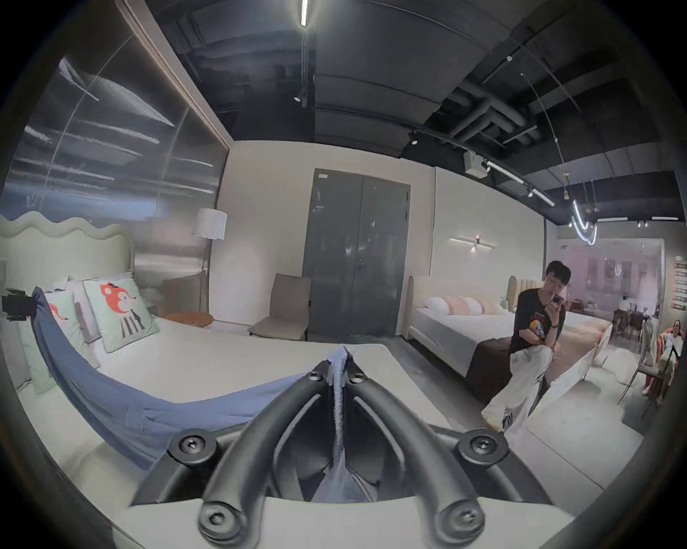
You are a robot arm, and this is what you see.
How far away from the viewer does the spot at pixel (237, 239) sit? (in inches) Roughly 99.4 in.
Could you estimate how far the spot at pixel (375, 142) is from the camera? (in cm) Roughly 244.7 cm.
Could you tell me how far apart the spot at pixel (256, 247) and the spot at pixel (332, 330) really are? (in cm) Roughly 155.8 cm.
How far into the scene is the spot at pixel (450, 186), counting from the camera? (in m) Roughly 2.873 m.
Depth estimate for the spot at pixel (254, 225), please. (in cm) Roughly 255.1 cm.
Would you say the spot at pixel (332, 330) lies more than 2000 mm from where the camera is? Yes.
